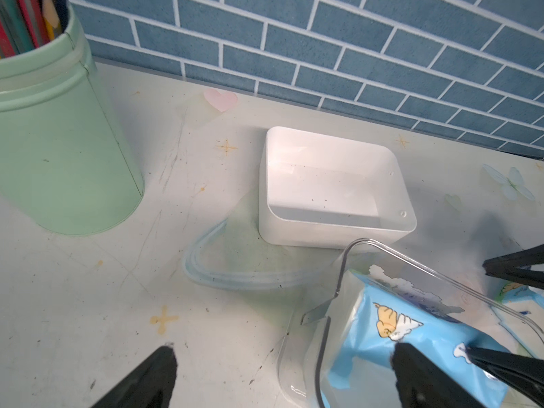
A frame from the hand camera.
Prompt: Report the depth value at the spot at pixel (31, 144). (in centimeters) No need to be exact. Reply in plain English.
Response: The range from the camera to the spot at pixel (31, 144) is 16 cm.

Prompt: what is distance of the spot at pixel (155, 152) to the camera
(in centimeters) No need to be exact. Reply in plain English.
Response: From the viewpoint of this photo, the spot at pixel (155, 152) is 31 cm away.

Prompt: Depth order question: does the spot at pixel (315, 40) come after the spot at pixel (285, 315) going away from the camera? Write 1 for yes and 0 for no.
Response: 1

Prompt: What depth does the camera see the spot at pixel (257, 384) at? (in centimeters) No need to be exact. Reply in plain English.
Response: The camera is separated from the spot at pixel (257, 384) by 21 cm.

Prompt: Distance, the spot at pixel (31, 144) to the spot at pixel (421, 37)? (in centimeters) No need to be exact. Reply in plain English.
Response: The vector from the spot at pixel (31, 144) to the spot at pixel (421, 37) has a length of 49 cm.

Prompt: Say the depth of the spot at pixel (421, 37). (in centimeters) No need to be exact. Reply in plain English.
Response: Seen from the camera, the spot at pixel (421, 37) lies at a depth of 36 cm.

